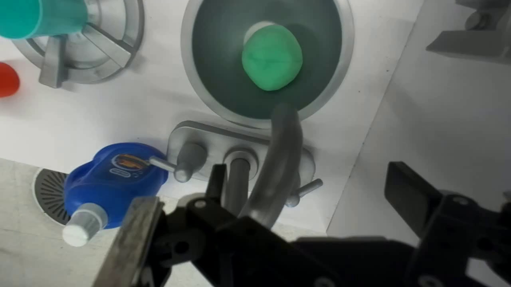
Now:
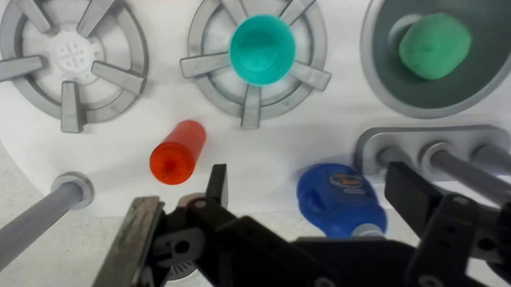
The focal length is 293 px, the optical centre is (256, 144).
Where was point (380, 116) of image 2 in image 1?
[197, 111]
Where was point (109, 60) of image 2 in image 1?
out of view
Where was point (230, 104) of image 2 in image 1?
[38, 55]
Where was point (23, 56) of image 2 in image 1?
out of view
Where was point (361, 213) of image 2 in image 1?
[98, 193]
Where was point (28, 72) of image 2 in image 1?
out of view
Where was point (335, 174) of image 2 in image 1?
[125, 154]
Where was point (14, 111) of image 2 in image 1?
out of view
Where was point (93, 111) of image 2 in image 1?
out of view
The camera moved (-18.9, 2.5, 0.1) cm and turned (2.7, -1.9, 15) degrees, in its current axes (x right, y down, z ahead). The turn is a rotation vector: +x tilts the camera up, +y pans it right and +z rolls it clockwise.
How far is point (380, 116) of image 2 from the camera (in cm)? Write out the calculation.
Match in image 1: (197, 111)
Lens distortion: small
Without the rotation = (197, 111) rotated by (-2.7, 1.9, -15) degrees = (202, 140)
Shift in x = 202 − 380 = -178 px
Pixels from centre = 202 − 256 = -54 px
Depth = (focal length × move right − pixels from centre × move ahead) ÷ shift = (293 × (-18.9) − (-54) × 0.1) ÷ (-178) = (-5537.7 − (-5.4)) ÷ (-178) = -5532.3 ÷ (-178) = 31.1 cm
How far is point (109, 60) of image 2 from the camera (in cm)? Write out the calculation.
Match in image 1: out of view, so can't triangulate
Depth by eye ≈ 28.8 cm
